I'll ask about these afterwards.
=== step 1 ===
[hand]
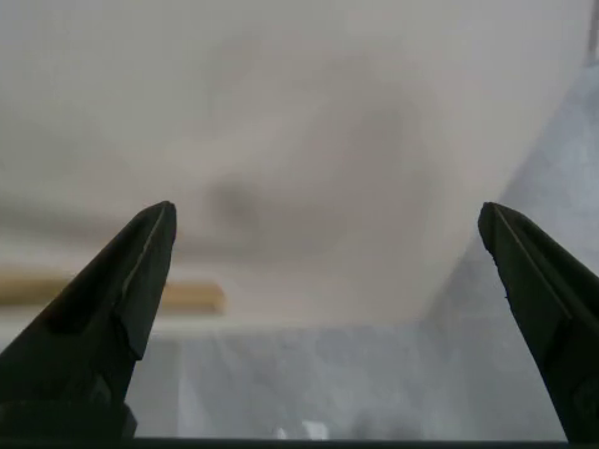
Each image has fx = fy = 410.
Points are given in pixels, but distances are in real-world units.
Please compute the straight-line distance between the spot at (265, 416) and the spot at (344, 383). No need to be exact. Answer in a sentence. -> Taking depth into account, the spot at (265, 416) and the spot at (344, 383) are 20 cm apart.
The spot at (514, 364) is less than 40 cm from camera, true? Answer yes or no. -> No
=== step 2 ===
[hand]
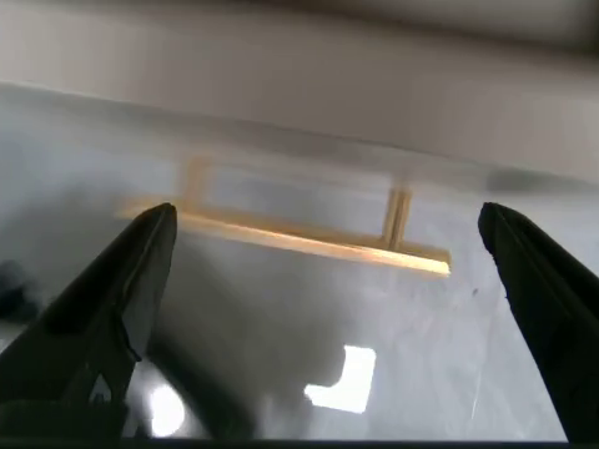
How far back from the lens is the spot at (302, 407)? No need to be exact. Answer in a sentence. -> The spot at (302, 407) is at a depth of 63 cm.
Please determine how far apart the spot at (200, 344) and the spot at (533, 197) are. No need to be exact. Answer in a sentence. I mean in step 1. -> The vector from the spot at (200, 344) to the spot at (533, 197) has a length of 73 cm.
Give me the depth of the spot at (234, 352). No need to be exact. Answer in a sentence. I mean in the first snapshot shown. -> From where the picture was taken, the spot at (234, 352) is about 88 cm away.
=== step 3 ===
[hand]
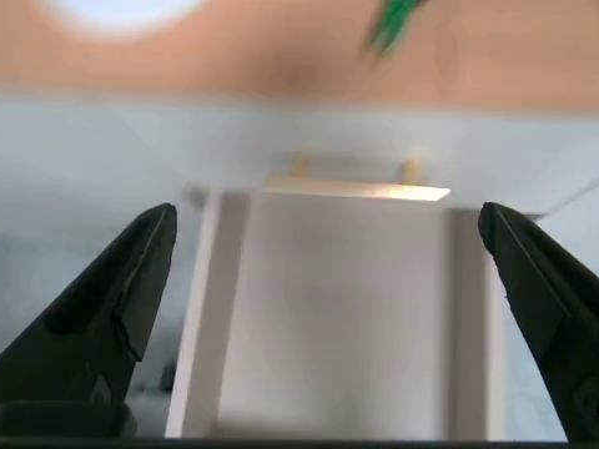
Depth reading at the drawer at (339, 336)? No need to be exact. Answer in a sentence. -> The drawer at (339, 336) sits 60 cm from the camera.
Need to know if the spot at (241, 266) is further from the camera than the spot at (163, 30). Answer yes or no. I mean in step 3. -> Yes
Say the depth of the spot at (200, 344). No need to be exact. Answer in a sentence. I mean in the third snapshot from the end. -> Along the camera's viewing axis, the spot at (200, 344) is 93 cm out.
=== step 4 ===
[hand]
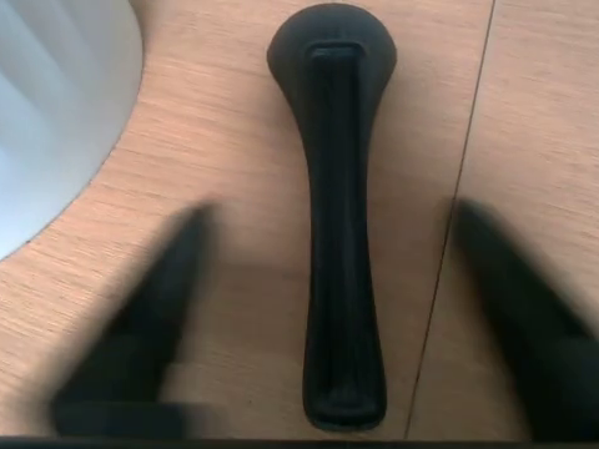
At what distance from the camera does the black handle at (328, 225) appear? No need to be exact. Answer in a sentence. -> The photo places the black handle at (328, 225) at a depth of 12 cm.
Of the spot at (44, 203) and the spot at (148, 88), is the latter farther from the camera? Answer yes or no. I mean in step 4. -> Yes
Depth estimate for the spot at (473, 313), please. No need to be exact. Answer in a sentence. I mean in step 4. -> The depth of the spot at (473, 313) is 13 cm.
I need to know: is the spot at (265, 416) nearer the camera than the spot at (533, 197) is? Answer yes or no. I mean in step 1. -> No
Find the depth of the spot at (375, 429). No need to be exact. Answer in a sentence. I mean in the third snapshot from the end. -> The distance between the camera and the spot at (375, 429) comes out to 63 cm.
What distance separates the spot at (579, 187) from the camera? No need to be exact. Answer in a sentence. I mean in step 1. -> Seen from the camera, the spot at (579, 187) lies at a depth of 60 cm.
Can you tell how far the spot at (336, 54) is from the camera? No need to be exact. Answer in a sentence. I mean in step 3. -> The photo places the spot at (336, 54) at a depth of 24 cm.
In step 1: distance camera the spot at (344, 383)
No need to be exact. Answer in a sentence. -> Looking through the camera, the spot at (344, 383) is about 73 cm away.
